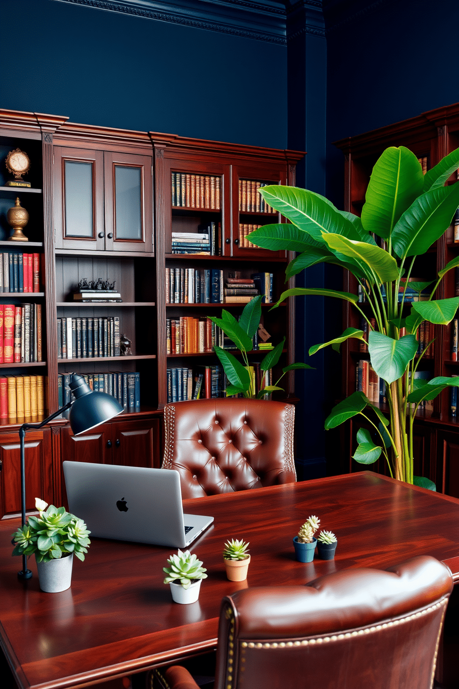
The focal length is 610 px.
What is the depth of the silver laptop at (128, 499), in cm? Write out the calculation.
Edge pixels: (67, 505), (213, 517)
True size ≈ 37.3 cm
Size in the image = √((213 − 67)² + (517 − 505)²) = 146 px
Depth = focal length × true size ÷ size in the image = 610 × 37.3 ÷ 146 = 155.8 cm
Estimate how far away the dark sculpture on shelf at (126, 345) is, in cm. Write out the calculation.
Edge pixels: (123, 334), (123, 355)
True size ≈ 13.2 cm
Size in the image = 355 − 334 = 21 px
Depth = focal length × true size ÷ size in the image = 610 × 13.2 ÷ 21 = 383.4 cm
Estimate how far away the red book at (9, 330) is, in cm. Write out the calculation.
Edge pixels: (8, 304), (8, 362)
True size ≈ 32.2 cm
Size in the image = 362 − 304 = 58 px
Depth = focal length × true size ÷ size in the image = 610 × 32.2 ÷ 58 = 338.7 cm
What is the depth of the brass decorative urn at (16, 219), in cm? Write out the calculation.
Edge pixels: (18, 197), (16, 241)
True size ≈ 24.5 cm
Size in the image = √((18 − 16)² + (241 − 197)²) = 44 px
Depth = focal length × true size ÷ size in the image = 610 × 24.5 ÷ 44 = 339.7 cm
